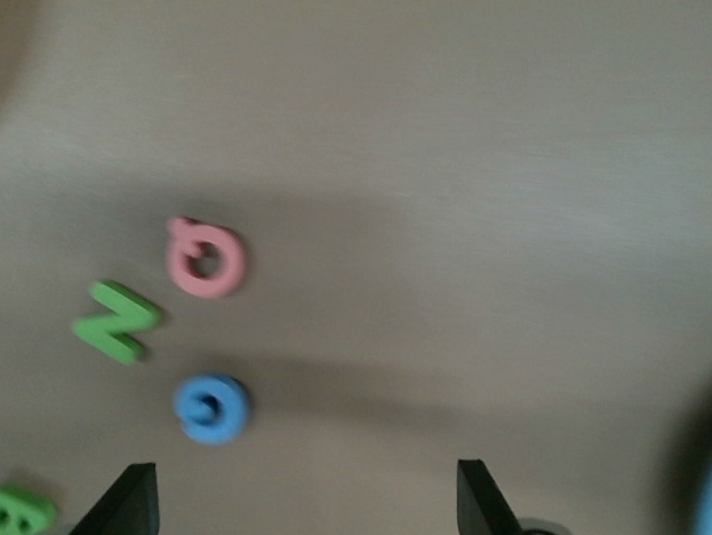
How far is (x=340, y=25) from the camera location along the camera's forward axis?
0.725 feet

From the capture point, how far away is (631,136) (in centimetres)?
22.1

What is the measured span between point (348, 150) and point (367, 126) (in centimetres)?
1.3

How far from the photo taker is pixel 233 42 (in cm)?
22.3

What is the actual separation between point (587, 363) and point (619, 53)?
0.439 feet

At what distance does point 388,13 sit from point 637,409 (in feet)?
0.681

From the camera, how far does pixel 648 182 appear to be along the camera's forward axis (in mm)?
223

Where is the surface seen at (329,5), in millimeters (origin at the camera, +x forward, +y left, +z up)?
(220, 12, 112)

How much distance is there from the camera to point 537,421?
23.4 cm

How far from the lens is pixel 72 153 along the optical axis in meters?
0.231

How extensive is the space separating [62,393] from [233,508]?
0.101 meters

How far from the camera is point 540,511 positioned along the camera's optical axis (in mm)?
238

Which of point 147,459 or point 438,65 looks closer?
point 438,65

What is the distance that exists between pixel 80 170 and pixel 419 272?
6.41 inches

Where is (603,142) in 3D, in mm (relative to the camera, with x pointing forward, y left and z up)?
(222, -106, 53)

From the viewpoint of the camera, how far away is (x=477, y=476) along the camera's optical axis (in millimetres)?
132

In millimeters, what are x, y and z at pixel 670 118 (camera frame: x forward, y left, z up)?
(220, -133, 63)

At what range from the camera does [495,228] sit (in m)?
0.227

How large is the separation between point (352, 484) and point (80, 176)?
193 mm
